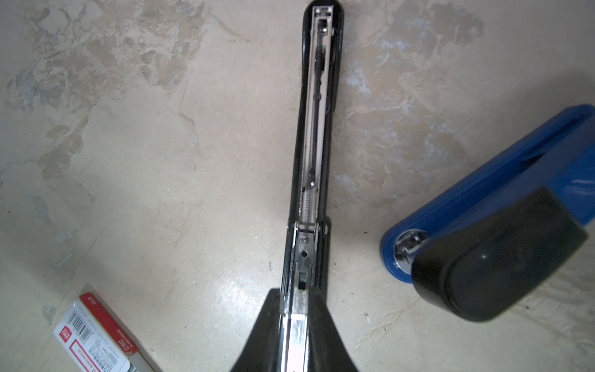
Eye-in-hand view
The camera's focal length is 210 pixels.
[request] Is the stapler at (317, 129) less than 70mm out from the lens?
[reply] no
[request] How distant is the spot at pixel (264, 264) from the stapler at (317, 129) in millimetres? Leave out the unit.
[reply] 105
[request] Which object lies further away from the lens, the spot at pixel (509, 276) or the spot at pixel (513, 335)?
[reply] spot at pixel (513, 335)
[request] how far between the spot at pixel (425, 40) and the spot at pixel (431, 257)
Give it in millimetres. Leave out the unit.
[reply] 143
